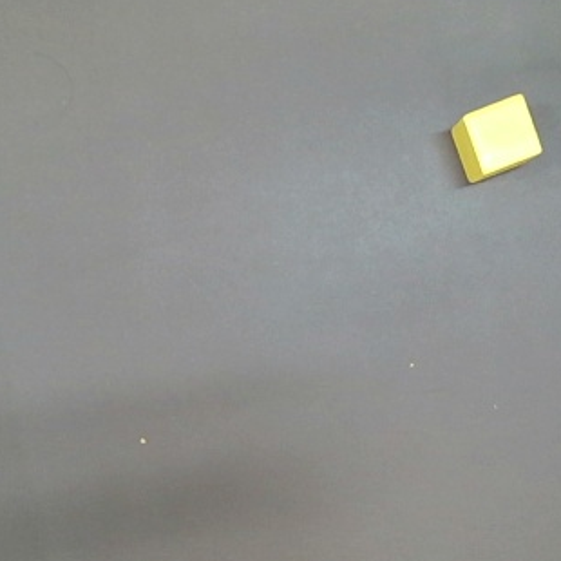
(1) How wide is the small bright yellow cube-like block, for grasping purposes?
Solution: 6.0 cm.
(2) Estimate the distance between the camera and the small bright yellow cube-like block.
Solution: 54.5 cm.
